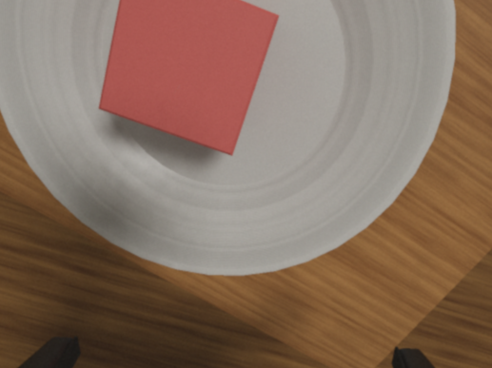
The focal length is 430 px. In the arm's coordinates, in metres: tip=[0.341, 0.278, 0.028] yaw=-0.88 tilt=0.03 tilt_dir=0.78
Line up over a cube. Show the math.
Cube: at (186, 65)
Spot straight below the gripper: (251, 231)
Gap right in the image ≈ -0.018 m
Gap up in the image ≈ 0.075 m
Image right, in the arm's axes = (cos(yaw), sin(yaw)) = (cos(-0.88), sin(-0.88)) = (0.637, -0.771)
Image up, in the arm's axes = (-sin(yaw), cos(yaw)) = (0.771, 0.637)
Move = gap right × image right + gap up × image up = -0.018 × (0.637, -0.771) + 0.075 × (0.771, 0.637) = (0.046, 0.062) m
Target = tip + move = (0.341, 0.278) + (0.046, 0.062) = (0.387, 0.340) m
Length of the move = √(0.046² + 0.062²) = 0.077 m
Lined up already (within 0.02 m)? 0.077 ≥ 0.02, so no
